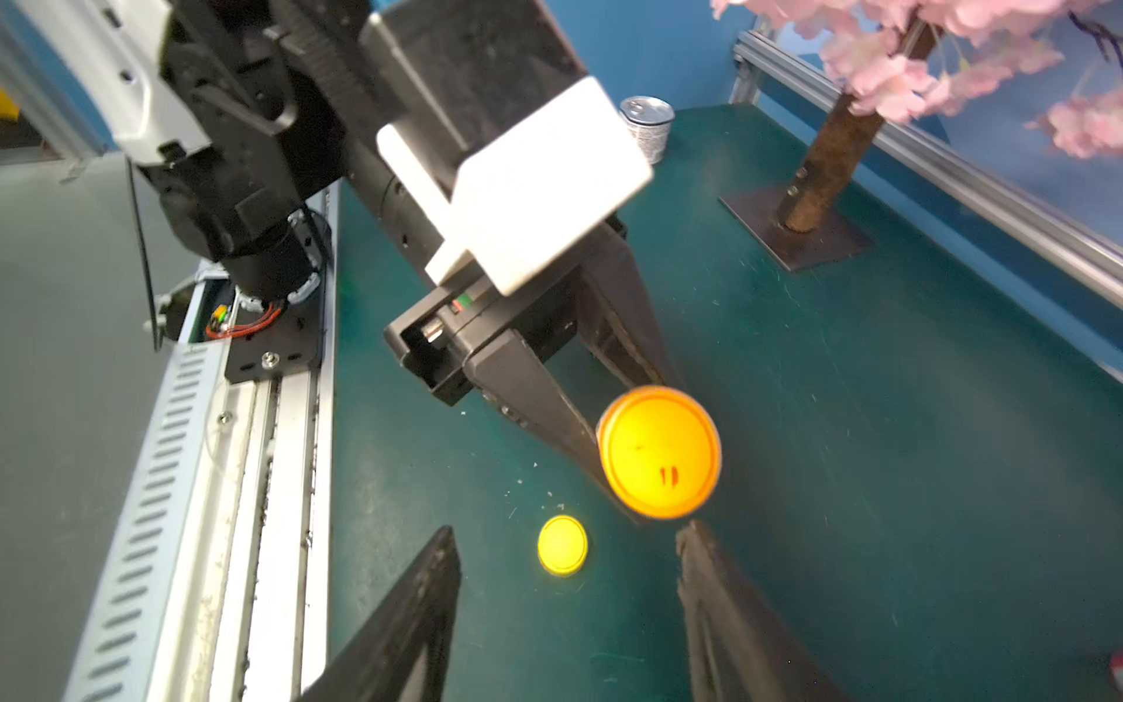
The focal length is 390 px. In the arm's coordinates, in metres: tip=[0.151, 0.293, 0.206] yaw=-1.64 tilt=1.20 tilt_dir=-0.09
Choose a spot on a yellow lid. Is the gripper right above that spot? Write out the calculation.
Yellow lid: pixel (657, 432)
Where the gripper would land: (543, 648)
Offset right in the image ≈ 0.027 m
Offset up in the image ≈ 0.031 m
Image right, in the arm's axes = (cos(yaw), sin(yaw)) = (cos(-1.64), sin(-1.64)) = (-0.069, -0.998)
Image up, in the arm's axes = (-sin(yaw), cos(yaw)) = (0.998, -0.069)
Move = offset right × image right + offset up × image up = 0.027 × (-0.069, -0.998) + 0.031 × (0.998, -0.069) = (0.029, -0.029) m
Goal = tip + move = (0.151, 0.293) + (0.029, -0.029) = (0.180, 0.264) m
Distance to move = √(0.029² + (-0.029)²) = 0.041 m
Lined up (within 0.02 m)? 0.041 ≥ 0.02, so no
